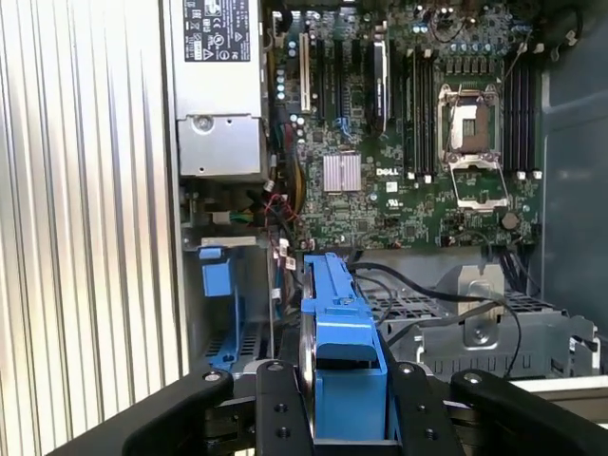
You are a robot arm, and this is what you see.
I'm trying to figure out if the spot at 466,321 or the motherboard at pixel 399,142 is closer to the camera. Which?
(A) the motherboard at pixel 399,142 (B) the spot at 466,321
B
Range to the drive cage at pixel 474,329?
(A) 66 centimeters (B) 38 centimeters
B
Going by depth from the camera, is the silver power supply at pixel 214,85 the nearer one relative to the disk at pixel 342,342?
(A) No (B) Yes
A
